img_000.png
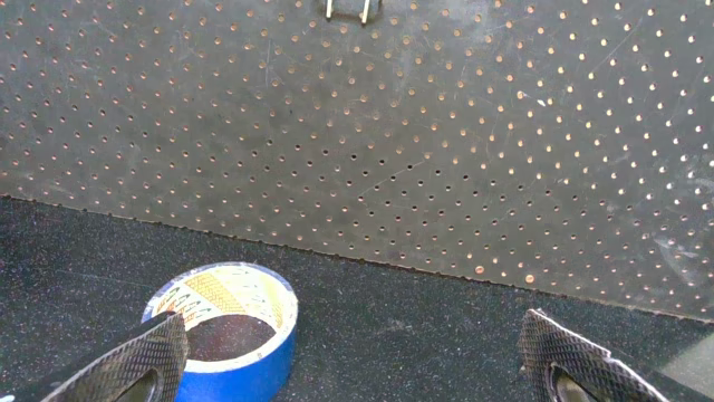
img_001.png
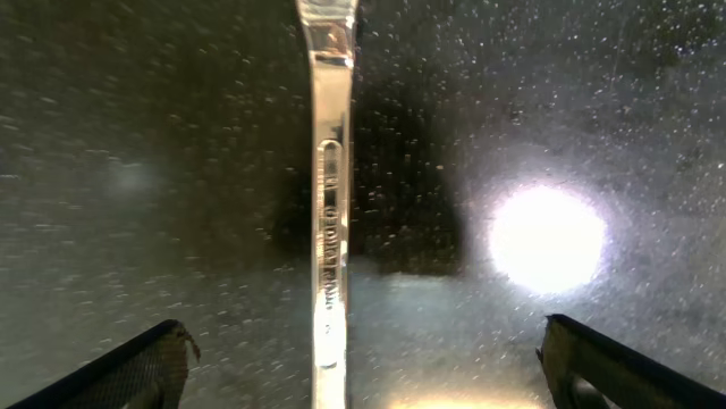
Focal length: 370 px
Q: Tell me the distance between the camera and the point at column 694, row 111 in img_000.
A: The distance between the lens and the point at column 694, row 111 in img_000 is 30.3 cm.
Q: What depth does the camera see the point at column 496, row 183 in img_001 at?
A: From the lens, the point at column 496, row 183 in img_001 is about 12.8 cm away.
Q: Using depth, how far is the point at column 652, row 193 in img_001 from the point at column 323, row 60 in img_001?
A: The segment joining the point at column 652, row 193 in img_001 and the point at column 323, row 60 in img_001 has a length of 12.0 cm.
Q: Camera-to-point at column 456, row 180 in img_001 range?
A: In camera coordinates, the point at column 456, row 180 in img_001 has a depth of 12.9 cm.
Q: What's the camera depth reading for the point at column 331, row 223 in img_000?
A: By my estimate, the point at column 331, row 223 in img_000 is 37.5 cm from the camera.
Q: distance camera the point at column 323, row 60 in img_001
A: By my estimate, the point at column 323, row 60 in img_001 is 12.1 cm from the camera.
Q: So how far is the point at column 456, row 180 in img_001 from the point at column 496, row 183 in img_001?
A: The point at column 456, row 180 in img_001 and the point at column 496, row 183 in img_001 are 1.4 cm apart.
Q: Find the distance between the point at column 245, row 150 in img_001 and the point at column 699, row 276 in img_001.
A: The distance separating the point at column 245, row 150 in img_001 and the point at column 699, row 276 in img_001 is roughly 16.5 cm.
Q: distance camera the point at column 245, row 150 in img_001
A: Seen from the camera, the point at column 245, row 150 in img_001 lies at a depth of 13.0 cm.
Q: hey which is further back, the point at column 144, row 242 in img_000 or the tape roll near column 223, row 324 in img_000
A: Seen from the camera, of the point at column 144, row 242 in img_000 and the tape roll near column 223, row 324 in img_000 the further one is the point at column 144, row 242 in img_000.
